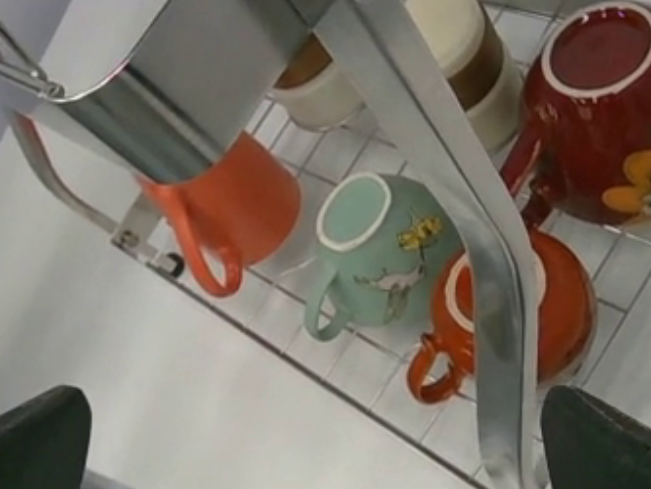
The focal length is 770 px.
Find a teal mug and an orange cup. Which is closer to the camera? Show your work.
Teal mug: at (386, 235), depth ≈ 42.1 cm
Orange cup: at (235, 214), depth ≈ 48.8 cm
Compare the depths: 42.1 < 48.8
Closer to the camera: teal mug
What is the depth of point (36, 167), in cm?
51.4
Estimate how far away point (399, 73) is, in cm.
15.2
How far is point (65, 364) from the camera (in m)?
0.66
